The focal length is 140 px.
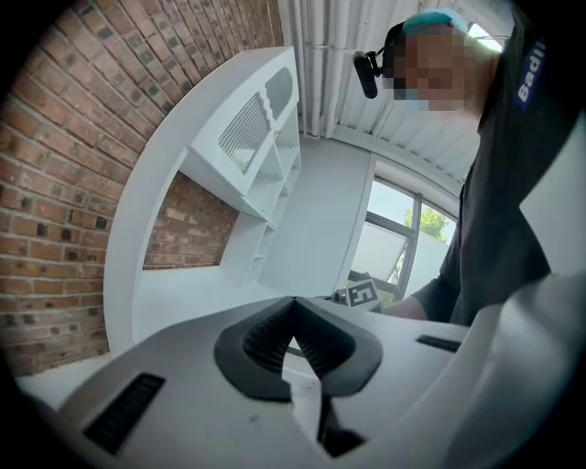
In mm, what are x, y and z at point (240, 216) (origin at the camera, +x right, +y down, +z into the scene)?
(-374, -110, 939)

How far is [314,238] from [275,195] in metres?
0.77

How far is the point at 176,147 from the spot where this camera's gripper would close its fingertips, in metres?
0.39

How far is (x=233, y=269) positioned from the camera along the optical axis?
2.896 ft

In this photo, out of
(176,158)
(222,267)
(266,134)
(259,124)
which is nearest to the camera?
(176,158)

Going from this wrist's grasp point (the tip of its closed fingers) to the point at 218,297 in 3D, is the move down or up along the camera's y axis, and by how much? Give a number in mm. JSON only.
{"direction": "down", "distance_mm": 302}

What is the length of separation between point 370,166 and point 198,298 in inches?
85.57

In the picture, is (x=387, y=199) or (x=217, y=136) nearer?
(x=217, y=136)

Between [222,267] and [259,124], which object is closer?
[259,124]

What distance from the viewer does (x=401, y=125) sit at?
119.1 cm

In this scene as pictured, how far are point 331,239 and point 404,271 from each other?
1.32m

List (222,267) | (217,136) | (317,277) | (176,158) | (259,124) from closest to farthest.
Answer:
(176,158), (217,136), (259,124), (222,267), (317,277)

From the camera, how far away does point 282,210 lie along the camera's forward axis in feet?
3.98

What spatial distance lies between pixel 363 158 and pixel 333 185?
631 millimetres

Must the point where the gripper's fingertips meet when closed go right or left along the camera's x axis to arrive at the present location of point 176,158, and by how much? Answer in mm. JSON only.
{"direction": "left", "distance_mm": 262}

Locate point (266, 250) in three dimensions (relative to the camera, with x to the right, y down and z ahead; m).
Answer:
(-0.224, 0.156, 1.158)

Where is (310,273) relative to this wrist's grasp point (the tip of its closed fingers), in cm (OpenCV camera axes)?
(18.6, 39.9, 136.1)

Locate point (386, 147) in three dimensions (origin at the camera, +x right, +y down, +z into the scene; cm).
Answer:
(128.0, -116.7, 150.1)

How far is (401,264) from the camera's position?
172.6 centimetres

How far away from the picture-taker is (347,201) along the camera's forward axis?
155.7cm

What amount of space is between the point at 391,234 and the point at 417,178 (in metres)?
0.92

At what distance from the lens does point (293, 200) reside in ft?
5.25

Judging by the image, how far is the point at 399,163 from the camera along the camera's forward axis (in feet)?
5.12

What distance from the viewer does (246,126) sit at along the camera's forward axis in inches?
14.99

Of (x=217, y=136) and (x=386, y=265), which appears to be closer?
(x=217, y=136)

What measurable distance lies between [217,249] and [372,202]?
2.02 meters

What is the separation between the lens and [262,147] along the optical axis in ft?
1.62
